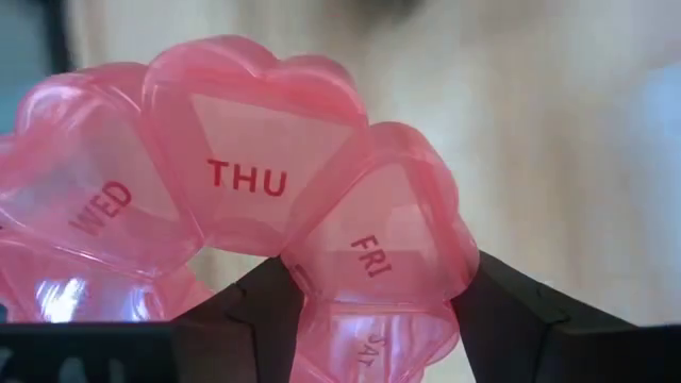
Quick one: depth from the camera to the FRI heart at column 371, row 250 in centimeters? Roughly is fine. 8 cm
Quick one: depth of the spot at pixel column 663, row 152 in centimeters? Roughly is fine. 30 cm
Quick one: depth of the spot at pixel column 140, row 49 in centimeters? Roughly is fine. 26 cm
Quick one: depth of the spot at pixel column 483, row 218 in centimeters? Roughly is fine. 29 cm
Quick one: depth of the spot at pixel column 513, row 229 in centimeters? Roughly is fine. 29 cm
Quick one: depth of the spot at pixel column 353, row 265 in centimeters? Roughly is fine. 9 cm
